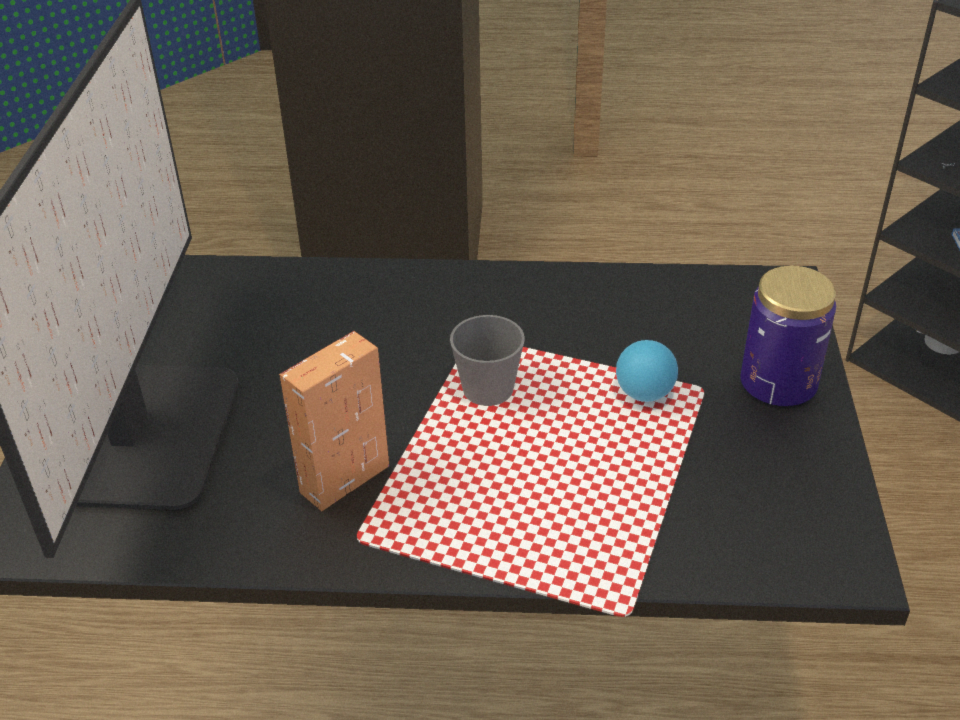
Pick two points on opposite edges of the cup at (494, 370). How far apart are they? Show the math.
Physical size ≈ 10.2 cm
Edge pixels: (481, 315), (502, 401)
Size in pixels = √((502 - 481)² + (401 - 315)²) = 89 px
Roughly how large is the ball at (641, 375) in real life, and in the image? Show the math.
Physical size ≈ 6.8 cm
Edge pixels: (625, 392), (668, 349)
Size in pixels = √((668 - 625)² + (392 - 349)²) = 61 px
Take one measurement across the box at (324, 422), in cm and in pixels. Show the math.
Physical size ≈ 10.1 cm
Edge pixels: (289, 429), (383, 413)
Size in pixels = √((383 - 289)² + (429 - 413)²) = 95 px
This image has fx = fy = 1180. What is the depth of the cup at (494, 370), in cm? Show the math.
Distance from the camera = focal length · physical size / size in pixels = 1180 · 10.2 / 89 = 135.2 cm
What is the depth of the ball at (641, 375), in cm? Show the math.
Distance from the camera = focal length · physical size / size in pixels = 1180 · 6.8 / 61 = 131.5 cm
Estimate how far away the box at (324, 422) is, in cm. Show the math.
Distance from the camera = focal length · physical size / size in pixels = 1180 · 10.1 / 95 = 125.5 cm
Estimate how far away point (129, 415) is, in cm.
128.3
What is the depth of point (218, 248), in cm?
305.9
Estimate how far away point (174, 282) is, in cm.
154.0
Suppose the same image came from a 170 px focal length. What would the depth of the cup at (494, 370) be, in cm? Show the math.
Distance from the camera = focal length · physical size / size in pixels = 170 · 10.2 / 89 = 19.5 cm
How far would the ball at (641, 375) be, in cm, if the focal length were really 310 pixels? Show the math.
Distance from the camera = focal length · physical size / size in pixels = 310 · 6.8 / 61 = 34.6 cm
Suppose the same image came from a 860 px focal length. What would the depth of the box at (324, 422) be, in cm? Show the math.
Distance from the camera = focal length · physical size / size in pixels = 860 · 10.1 / 95 = 91.4 cm
